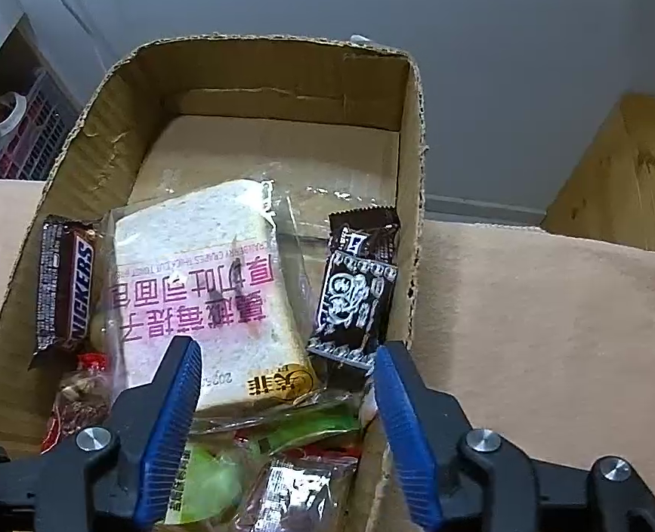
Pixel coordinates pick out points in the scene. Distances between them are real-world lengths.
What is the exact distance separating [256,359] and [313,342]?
0.024 meters

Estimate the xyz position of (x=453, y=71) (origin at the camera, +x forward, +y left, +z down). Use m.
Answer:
(0.606, -0.186, -0.275)

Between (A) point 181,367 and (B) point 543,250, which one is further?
(B) point 543,250

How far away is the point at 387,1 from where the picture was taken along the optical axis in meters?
0.509

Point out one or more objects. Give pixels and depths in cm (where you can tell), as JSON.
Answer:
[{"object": "open cardboard box", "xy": [413, 149]}, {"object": "purple packet", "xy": [288, 511], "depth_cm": 15.8}, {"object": "dark chocolate packet", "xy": [360, 285], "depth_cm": 19.6}]

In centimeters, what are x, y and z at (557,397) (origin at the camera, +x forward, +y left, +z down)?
(20.5, -11.6, 6.7)

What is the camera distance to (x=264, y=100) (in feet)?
0.845

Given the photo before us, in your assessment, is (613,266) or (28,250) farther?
(613,266)

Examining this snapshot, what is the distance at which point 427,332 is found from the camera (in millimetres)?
223

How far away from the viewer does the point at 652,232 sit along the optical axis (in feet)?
1.629

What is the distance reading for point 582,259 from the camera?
23.0 cm

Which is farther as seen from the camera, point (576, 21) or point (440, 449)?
point (576, 21)

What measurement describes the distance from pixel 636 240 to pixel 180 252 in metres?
0.591

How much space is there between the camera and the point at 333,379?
0.601 feet

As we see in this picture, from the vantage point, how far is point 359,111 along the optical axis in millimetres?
252

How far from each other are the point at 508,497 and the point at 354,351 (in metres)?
0.120

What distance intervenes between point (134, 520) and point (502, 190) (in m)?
0.911

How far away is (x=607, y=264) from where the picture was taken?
22.7cm
